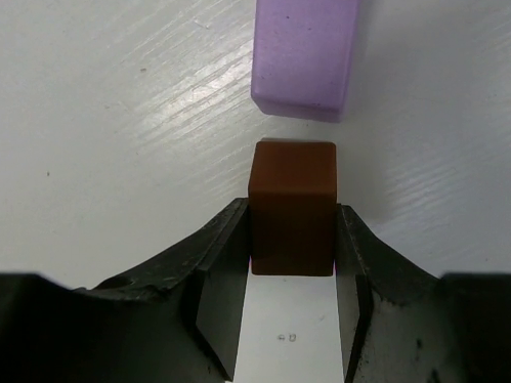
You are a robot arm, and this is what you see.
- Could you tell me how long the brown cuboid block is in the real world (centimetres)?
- About 5 centimetres.
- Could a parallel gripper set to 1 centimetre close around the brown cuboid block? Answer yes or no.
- No.
